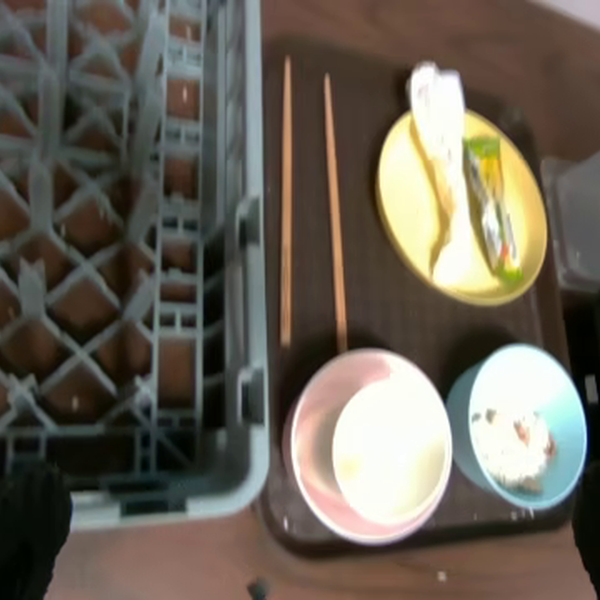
the plate located at [412, 214] approach depth from the gripper tips:
383mm
the plate located at [412, 214] left-right offset from the fingertips:
right 85mm
jaw tip to the dark brown serving tray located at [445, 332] distance:
377mm
distance from fingertips to the chopstick located at [330, 135]:
392mm
